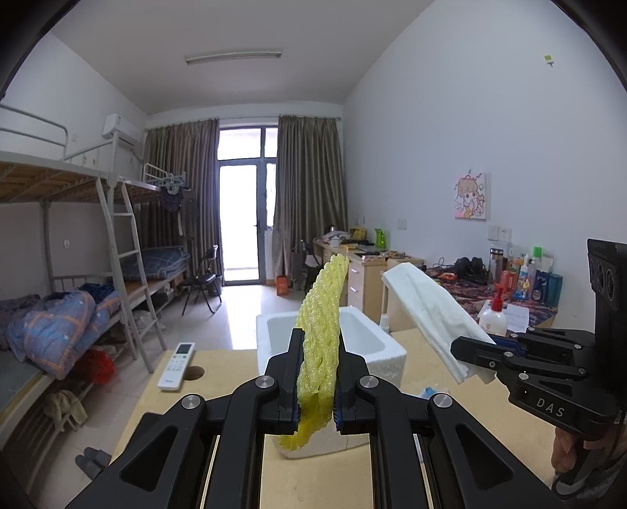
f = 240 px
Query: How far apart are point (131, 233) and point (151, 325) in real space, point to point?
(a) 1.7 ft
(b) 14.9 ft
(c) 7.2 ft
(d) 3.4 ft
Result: (c)
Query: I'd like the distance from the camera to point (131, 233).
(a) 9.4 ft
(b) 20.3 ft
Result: (a)
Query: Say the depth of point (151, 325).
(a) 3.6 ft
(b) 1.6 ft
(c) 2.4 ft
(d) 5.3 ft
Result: (d)
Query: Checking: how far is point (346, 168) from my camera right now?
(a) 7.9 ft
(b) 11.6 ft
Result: (b)
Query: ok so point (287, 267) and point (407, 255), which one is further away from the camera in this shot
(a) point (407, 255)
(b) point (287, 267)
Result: (b)
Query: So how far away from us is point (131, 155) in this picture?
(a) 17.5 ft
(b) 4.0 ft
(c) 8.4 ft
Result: (c)
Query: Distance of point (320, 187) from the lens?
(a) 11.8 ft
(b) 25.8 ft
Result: (a)
